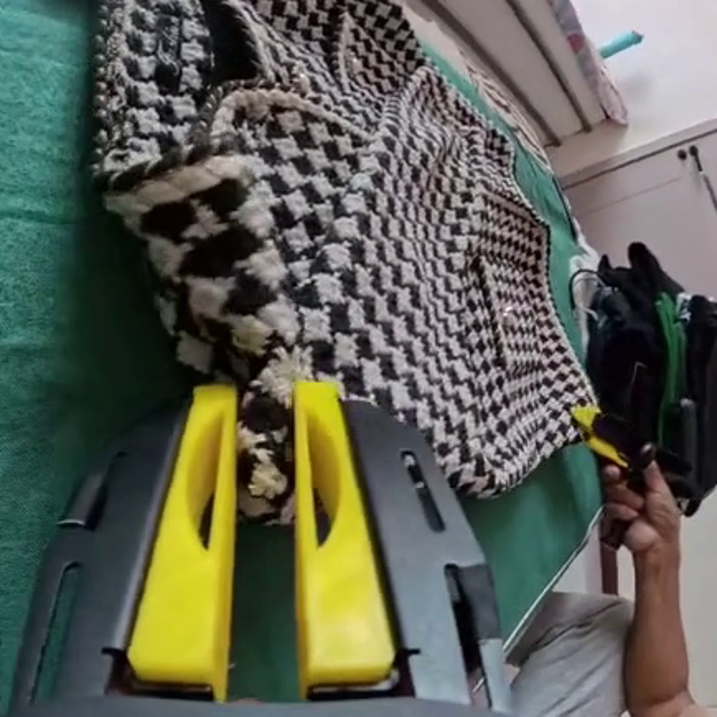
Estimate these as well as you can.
Find the distance between the surface at [131, 398] and the camera. A rough figure will do.
Answer: 8 in
Guess how far the surface at [546, 71] is from the lens. A rough figure will do.
Answer: 84 in
i need the depth for the surface at [48, 343]
A rough figure will do.
Answer: 7 in
